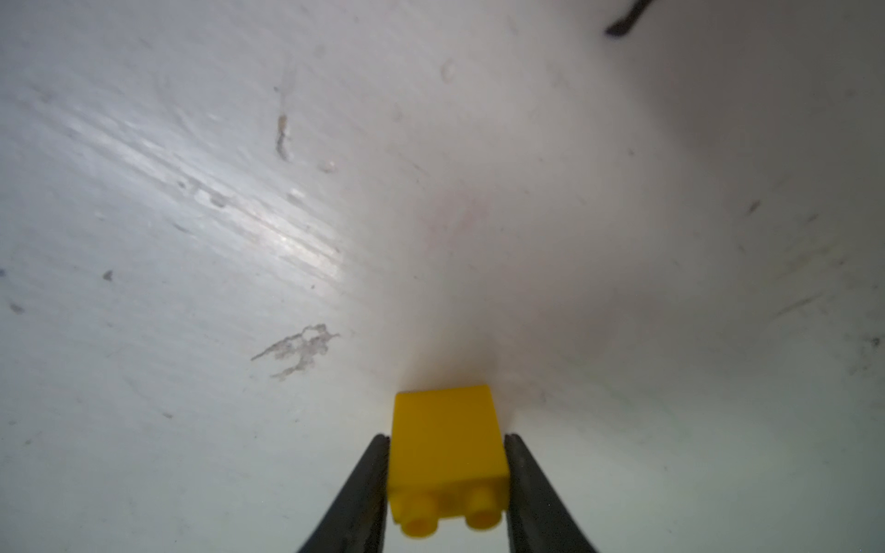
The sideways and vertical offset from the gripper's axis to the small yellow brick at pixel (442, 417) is 1 mm left and 10 mm up.
